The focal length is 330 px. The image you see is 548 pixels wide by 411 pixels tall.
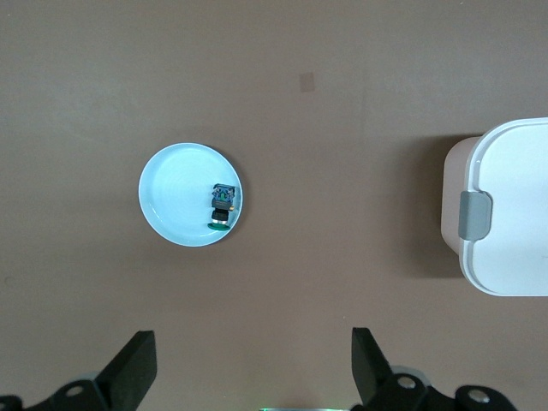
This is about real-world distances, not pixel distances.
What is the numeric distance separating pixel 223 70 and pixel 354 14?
230 mm

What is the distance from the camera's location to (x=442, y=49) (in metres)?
0.529

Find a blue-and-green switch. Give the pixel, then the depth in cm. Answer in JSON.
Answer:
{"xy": [223, 205], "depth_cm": 57.1}

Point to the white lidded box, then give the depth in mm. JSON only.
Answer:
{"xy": [514, 215], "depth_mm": 441}

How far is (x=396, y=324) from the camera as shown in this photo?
0.631 metres

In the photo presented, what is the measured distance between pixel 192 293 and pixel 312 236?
0.256 meters

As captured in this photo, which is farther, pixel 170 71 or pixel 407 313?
pixel 407 313

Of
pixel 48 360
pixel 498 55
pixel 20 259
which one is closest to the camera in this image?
pixel 498 55

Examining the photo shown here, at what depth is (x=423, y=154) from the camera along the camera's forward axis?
56.4cm

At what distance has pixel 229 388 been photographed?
2.232 ft

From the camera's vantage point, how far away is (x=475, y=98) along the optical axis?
0.541 meters

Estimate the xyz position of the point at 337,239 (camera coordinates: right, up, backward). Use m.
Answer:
(0.111, -0.055, -0.603)

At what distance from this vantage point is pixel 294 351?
65.5 centimetres

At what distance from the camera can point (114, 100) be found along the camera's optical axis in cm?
57.3

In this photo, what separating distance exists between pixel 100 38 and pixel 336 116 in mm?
419

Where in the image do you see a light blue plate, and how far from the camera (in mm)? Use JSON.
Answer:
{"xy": [176, 202], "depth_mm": 603}

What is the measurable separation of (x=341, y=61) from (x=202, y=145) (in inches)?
10.59

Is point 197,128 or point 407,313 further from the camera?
point 407,313

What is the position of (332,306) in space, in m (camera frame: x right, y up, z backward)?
(0.106, -0.186, -0.630)

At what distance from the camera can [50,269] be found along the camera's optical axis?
646 mm
